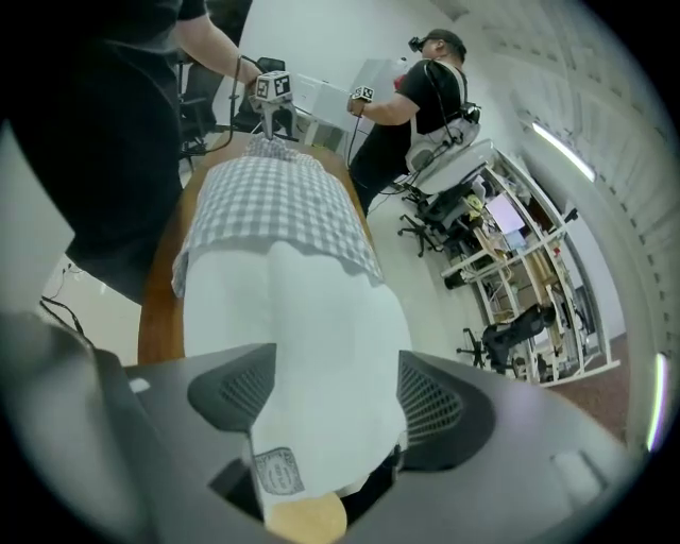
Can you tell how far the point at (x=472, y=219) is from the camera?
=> The depth is 1.68 m.
